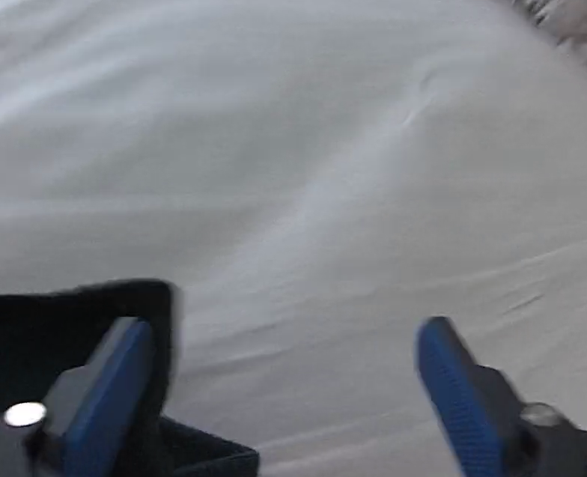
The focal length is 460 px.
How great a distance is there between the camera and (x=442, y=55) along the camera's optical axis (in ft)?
1.331

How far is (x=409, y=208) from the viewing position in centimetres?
26.9

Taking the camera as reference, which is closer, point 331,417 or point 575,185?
point 331,417

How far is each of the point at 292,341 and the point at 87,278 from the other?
9.9cm

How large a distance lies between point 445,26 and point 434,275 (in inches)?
13.63

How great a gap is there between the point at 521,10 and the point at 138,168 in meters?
0.606

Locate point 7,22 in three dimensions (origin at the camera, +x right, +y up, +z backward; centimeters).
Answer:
(-26.6, 19.4, -33.2)

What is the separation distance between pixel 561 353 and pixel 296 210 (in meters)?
0.173

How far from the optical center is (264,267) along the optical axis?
0.226 m

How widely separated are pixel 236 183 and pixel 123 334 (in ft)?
0.528

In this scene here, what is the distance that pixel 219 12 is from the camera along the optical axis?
385 mm

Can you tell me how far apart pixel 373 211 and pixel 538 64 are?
0.356 metres

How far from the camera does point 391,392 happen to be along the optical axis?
192mm

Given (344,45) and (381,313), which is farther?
(344,45)

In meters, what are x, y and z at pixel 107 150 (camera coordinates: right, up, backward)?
(-0.110, 0.051, -0.254)

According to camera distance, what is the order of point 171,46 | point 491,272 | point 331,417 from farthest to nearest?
point 171,46, point 491,272, point 331,417

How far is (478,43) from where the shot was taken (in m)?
0.448

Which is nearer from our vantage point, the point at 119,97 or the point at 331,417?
the point at 331,417

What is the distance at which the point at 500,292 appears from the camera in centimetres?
24.3

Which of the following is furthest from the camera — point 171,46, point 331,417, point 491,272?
point 171,46

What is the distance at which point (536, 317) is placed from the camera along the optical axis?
236mm

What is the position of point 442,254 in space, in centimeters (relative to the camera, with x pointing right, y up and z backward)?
(8.4, -1.0, -25.2)

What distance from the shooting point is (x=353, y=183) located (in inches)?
10.75
